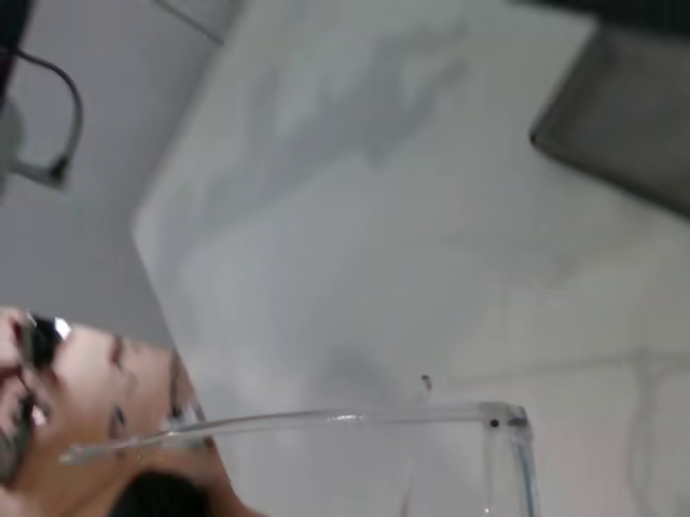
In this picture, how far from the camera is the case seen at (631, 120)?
29.7cm
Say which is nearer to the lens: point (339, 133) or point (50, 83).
Point (339, 133)
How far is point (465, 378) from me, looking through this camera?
33.5cm
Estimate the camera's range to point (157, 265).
64.0cm
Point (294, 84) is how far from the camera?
54.4cm
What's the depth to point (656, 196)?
28.3cm
